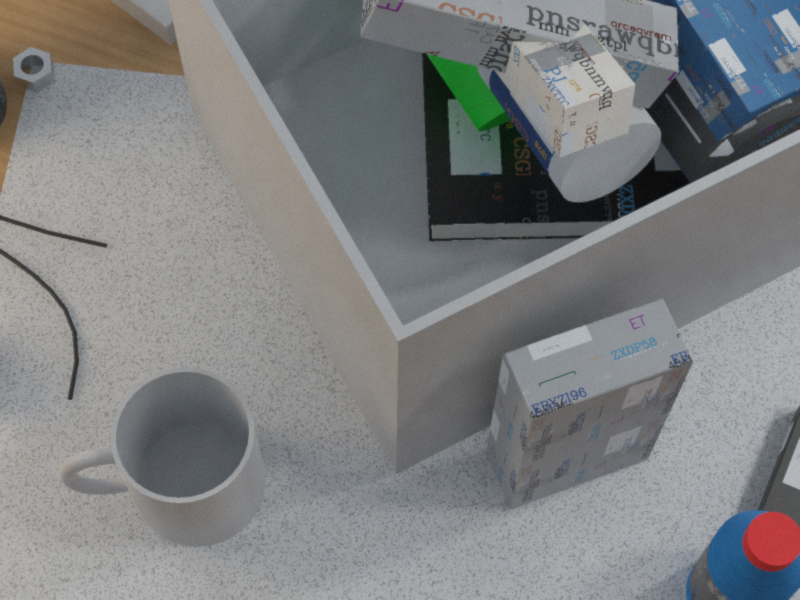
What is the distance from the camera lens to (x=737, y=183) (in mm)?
873

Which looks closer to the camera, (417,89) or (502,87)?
(502,87)

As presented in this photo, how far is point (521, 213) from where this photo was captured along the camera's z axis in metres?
1.063

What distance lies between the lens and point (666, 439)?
103.0cm

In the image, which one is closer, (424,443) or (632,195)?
(424,443)

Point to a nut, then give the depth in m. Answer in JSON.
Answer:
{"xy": [33, 60], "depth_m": 1.134}

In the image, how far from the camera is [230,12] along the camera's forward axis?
1.034m

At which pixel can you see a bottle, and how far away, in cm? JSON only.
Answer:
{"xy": [749, 560], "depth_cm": 88.3}

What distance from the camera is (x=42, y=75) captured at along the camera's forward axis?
3.677 feet

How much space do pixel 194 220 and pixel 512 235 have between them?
0.215m

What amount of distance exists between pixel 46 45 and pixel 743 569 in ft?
1.996

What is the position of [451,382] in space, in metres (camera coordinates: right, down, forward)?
(0.029, 0.047, 0.918)

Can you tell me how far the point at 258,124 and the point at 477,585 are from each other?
0.314 metres

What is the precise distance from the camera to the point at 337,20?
43.55 inches

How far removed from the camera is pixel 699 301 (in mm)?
1030

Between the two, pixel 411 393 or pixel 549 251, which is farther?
pixel 549 251

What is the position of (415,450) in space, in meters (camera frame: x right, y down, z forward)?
(0.010, 0.093, 0.996)

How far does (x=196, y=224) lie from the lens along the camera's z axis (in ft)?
3.575

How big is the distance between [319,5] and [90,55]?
18.0 cm
